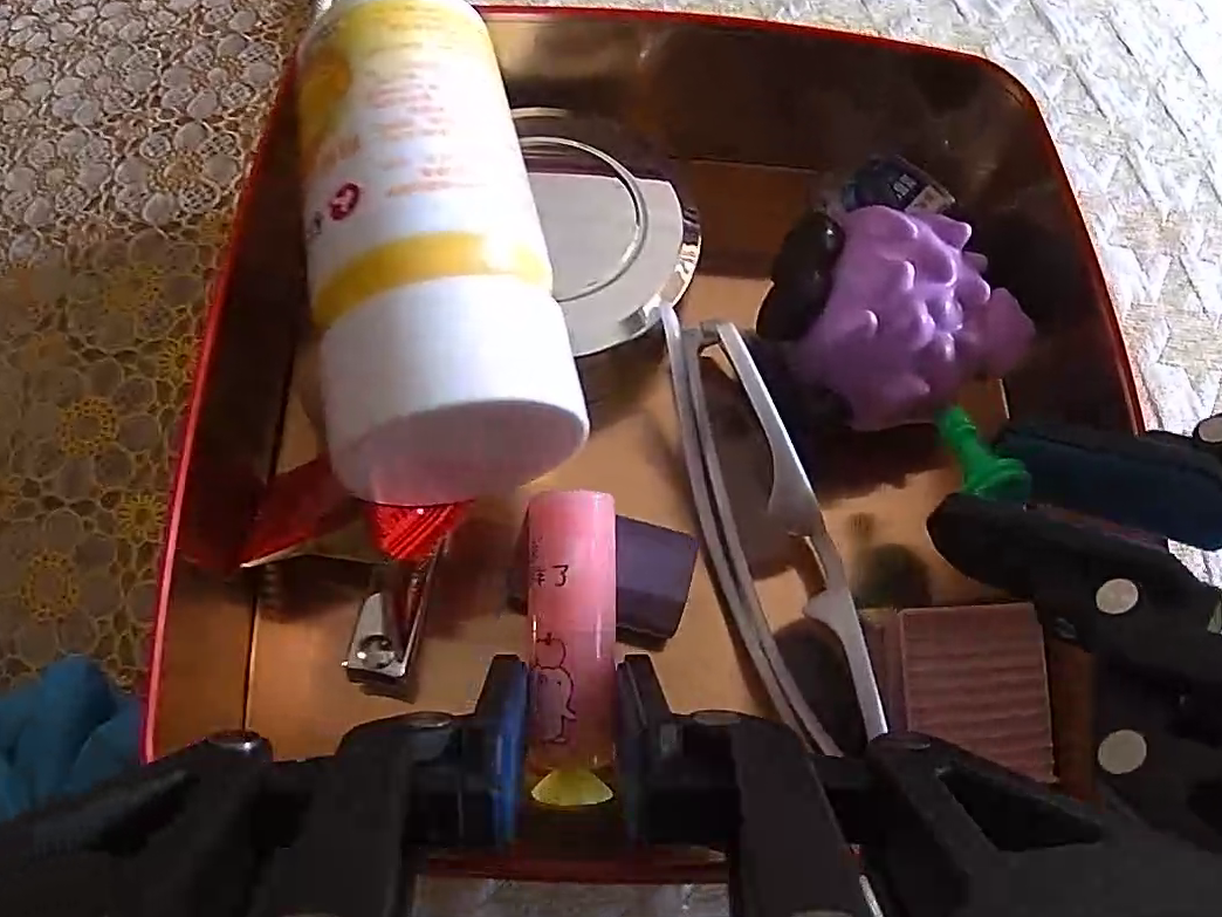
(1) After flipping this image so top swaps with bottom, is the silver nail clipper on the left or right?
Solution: left
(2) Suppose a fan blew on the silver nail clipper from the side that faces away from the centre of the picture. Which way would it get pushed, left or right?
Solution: right
